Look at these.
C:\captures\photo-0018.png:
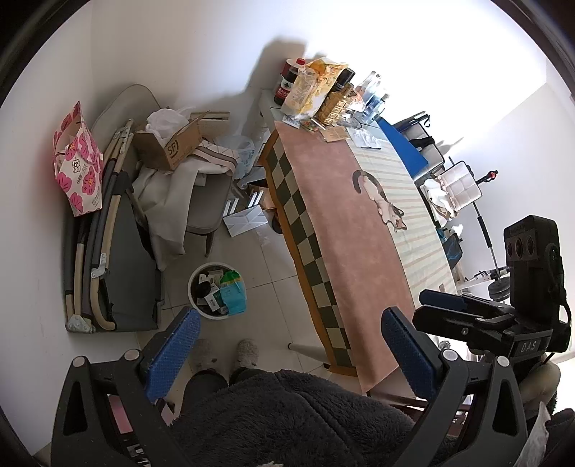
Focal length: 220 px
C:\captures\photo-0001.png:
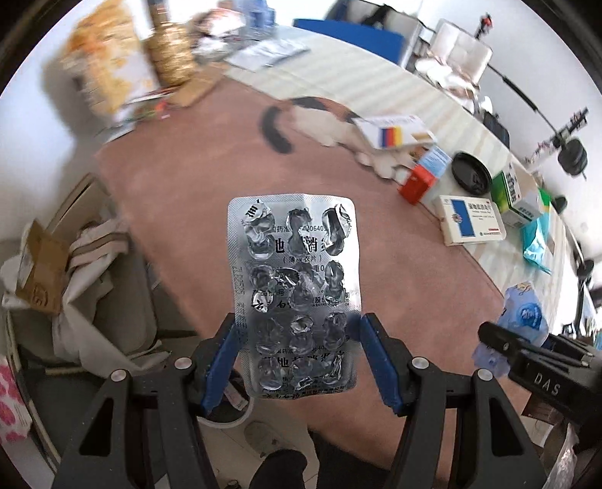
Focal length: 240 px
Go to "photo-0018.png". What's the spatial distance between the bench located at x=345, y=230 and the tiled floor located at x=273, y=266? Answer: 71.8 centimetres.
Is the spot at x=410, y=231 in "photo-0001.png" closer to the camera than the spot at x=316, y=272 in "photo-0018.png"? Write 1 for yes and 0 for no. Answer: 1
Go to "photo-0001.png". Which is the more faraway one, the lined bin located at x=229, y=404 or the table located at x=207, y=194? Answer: The lined bin.
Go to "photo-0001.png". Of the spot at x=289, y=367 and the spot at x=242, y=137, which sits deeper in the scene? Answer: The spot at x=242, y=137.
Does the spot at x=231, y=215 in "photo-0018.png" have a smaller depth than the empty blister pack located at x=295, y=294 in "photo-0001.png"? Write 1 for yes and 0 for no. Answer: 0
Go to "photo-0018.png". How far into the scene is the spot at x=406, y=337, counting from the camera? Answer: 8.4 centimetres.
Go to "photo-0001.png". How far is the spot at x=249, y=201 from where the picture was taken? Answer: 11.5 centimetres.
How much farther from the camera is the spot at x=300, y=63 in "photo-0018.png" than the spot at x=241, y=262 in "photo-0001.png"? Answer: 49.7 centimetres.
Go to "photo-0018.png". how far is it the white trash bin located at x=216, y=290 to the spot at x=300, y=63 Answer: 95.8 centimetres.
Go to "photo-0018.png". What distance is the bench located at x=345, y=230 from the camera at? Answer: 65.2 centimetres.
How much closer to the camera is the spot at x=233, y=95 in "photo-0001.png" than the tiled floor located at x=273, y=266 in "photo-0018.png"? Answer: 93.7 centimetres.
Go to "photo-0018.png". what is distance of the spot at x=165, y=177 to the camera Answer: 65.5 centimetres.
